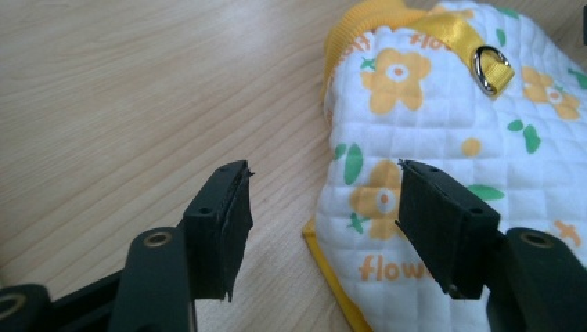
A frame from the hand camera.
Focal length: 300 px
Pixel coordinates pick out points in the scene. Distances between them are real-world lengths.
dist the point at (258, 87) to the point at (460, 42)?
Answer:
11.3 centimetres.
From the camera, how far is the point at (460, 42)?
Answer:
12.5 centimetres.
Say how far the point at (524, 237) is from the point at (404, 305).
Answer:
5.3 centimetres.
Which has the larger distance to the camera, the point at (281, 194) or the point at (258, 87)?
Answer:
The point at (258, 87).
Give an estimate of the distance between the point at (238, 248) and the point at (281, 194).
Answer:
7.0 centimetres.
